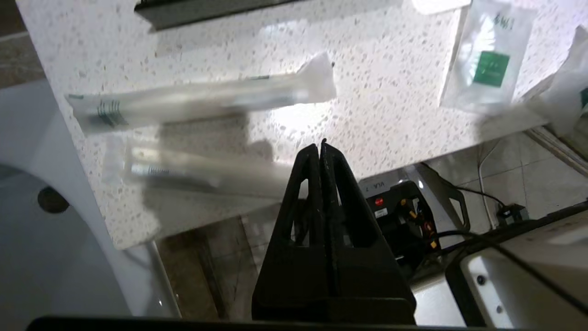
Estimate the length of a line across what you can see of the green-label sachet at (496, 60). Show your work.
Physical size ~ 6.3 cm
Edges: (457, 49), (520, 67)
Size in pixels = sqrt((520 - 457)**2 + (67 - 49)**2) = 66 px
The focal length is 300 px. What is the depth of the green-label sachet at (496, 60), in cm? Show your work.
Depth = focal length * physical size / size in pixels = 300 * 6.3 / 66 = 28.6 cm
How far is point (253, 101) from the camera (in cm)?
25.3
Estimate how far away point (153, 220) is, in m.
0.275
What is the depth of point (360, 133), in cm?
28.1
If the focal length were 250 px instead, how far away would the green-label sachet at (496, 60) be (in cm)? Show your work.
Depth = focal length * physical size / size in pixels = 250 * 6.3 / 66 = 23.9 cm
